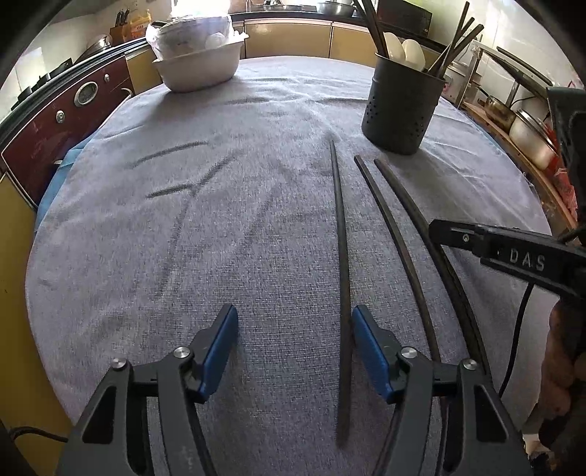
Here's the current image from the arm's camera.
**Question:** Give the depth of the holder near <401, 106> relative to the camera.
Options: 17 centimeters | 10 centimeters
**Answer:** 17 centimeters

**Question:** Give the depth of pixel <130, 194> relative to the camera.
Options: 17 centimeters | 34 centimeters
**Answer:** 17 centimeters

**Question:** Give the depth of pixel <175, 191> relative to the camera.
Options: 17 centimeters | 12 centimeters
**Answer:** 17 centimeters

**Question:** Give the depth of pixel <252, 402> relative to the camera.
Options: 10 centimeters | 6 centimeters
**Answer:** 10 centimeters

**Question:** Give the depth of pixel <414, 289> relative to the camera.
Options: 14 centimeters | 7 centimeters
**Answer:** 14 centimeters

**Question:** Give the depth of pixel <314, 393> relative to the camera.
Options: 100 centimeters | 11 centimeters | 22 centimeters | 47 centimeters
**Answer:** 11 centimeters

